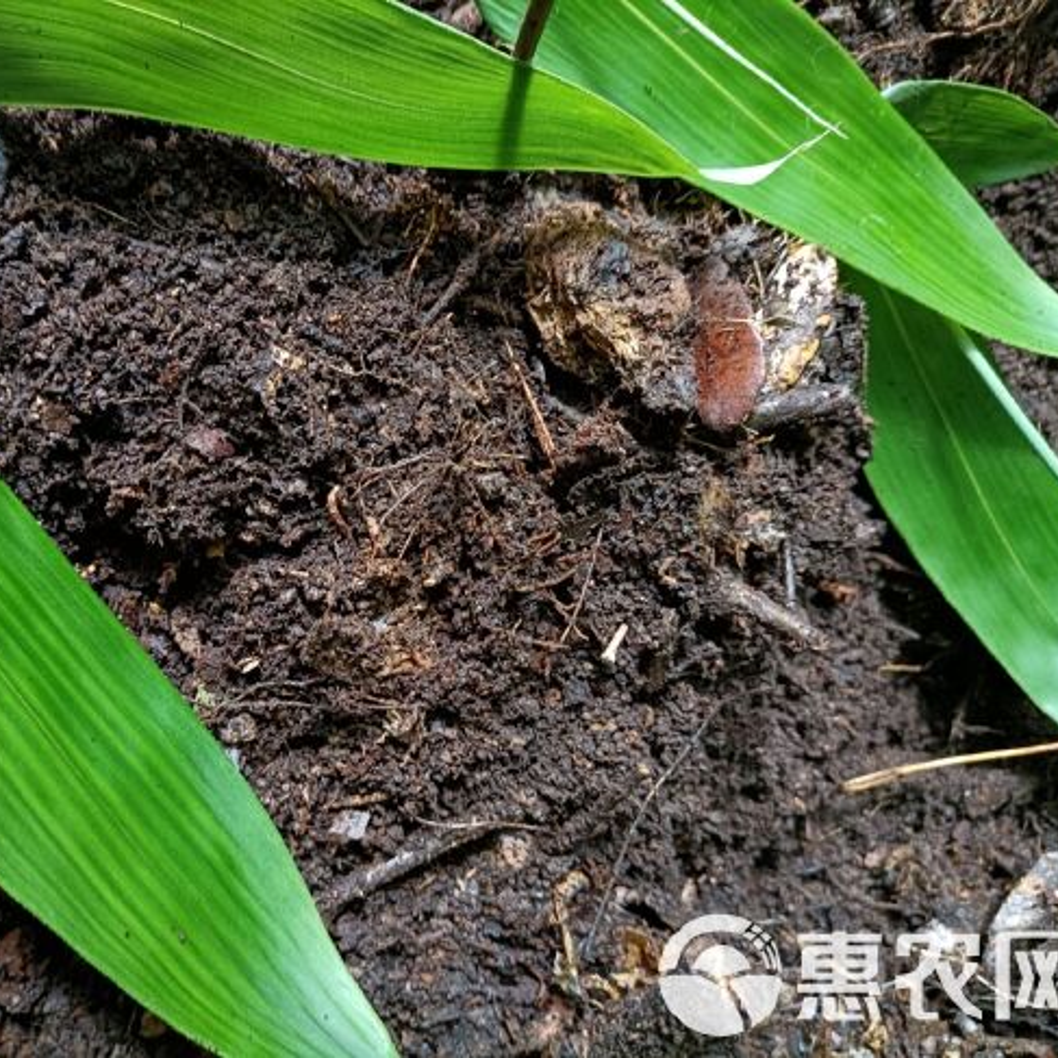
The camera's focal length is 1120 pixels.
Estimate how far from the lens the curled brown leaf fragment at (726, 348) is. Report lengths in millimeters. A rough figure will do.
238 millimetres.
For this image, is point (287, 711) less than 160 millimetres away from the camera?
Nope.
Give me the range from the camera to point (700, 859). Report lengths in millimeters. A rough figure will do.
252 millimetres.
